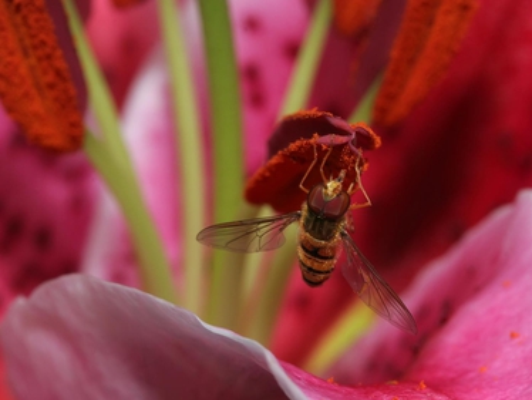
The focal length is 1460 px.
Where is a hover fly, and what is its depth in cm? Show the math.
Position in the image: (317, 241)
Endpoints: (218, 224), (414, 320)
Apparent size = √((414 − 218)² + (320 − 224)²) = 218 px
Physical size ≈ 1.7 cm
Depth = focal length × physical size / apparent size = 1460 × 1.7 / 218 = 11.4 cm
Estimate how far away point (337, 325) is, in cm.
14.0
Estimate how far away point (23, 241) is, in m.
0.13
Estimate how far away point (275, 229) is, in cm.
11.8
